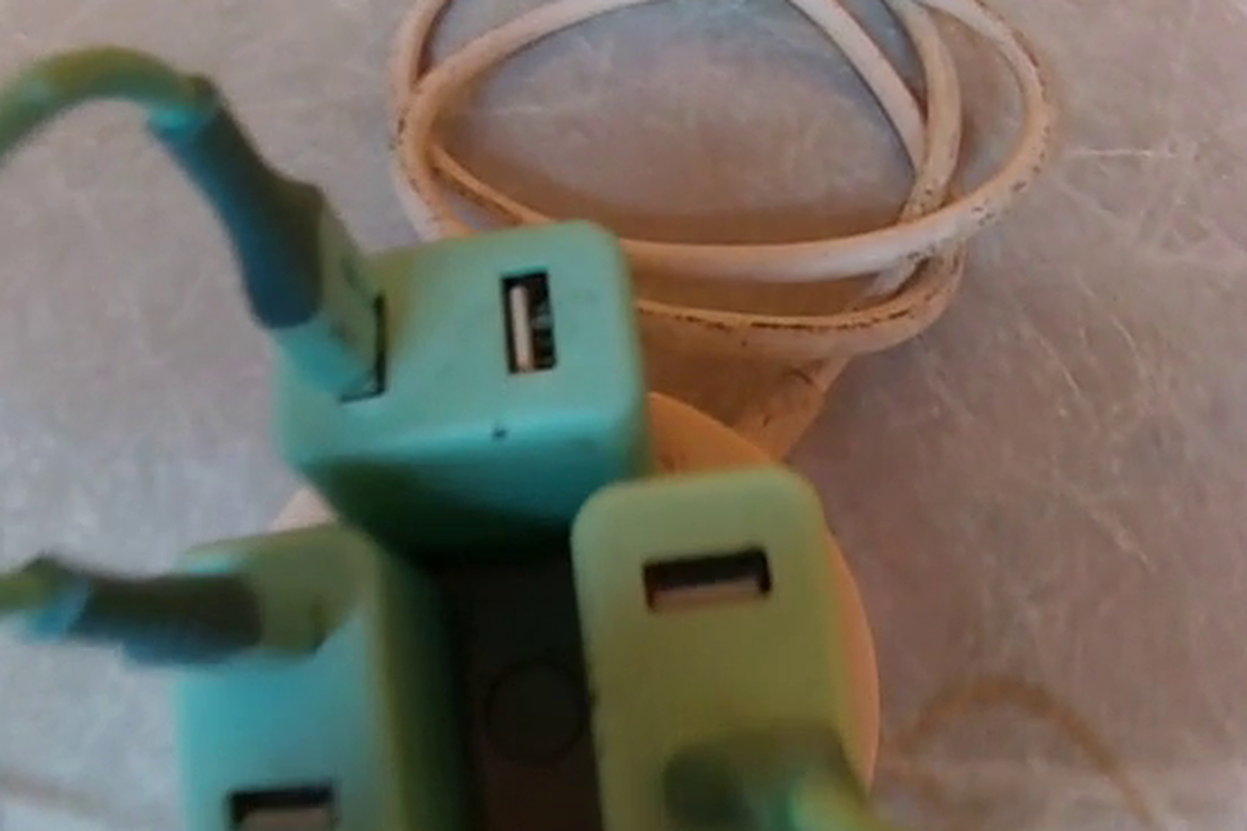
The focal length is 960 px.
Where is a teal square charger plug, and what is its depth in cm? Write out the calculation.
Location: (505, 406)
Edge pixels: (277, 419), (641, 370)
Size in the image = sqrt((641 - 277)**2 + (419 - 370)**2) = 367 px
Real size ~ 3.8 cm
Distance = focal length * real size / size in the image = 960 * 3.8 / 367 = 9.9 cm
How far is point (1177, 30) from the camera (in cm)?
17.2
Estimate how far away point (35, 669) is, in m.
0.177
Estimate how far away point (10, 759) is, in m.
0.174
